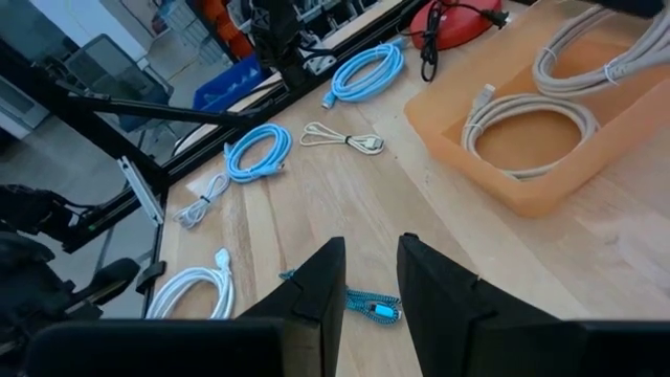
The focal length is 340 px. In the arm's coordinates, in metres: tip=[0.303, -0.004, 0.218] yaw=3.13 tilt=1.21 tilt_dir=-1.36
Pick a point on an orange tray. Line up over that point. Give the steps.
Orange tray: at (531, 139)
Going straight down, the gripper lands: below the picture
Gap right in the picture ≈ 0.108 m
Gap up in the picture ≈ 0.235 m
Picture right, in the arm's axes = (cos(yaw), sin(yaw)) = (cos(3.13), sin(3.13)) = (-1.000, 0.012)
Picture up, in the arm's axes = (-sin(yaw), cos(yaw)) = (-0.012, -1.000)
Move = gap right × picture right + gap up × picture up = 0.108 × (-1.000, 0.012) + 0.235 × (-0.012, -1.000) = (-0.111, -0.234) m
Target = tip + move = (0.303, -0.004) + (-0.111, -0.234) = (0.192, -0.238) m
Length of the move = √((-0.111)² + (-0.234)²) = 0.259 m
Lined up to begin with (within 0.02 m)? 0.259 ≥ 0.02, so no
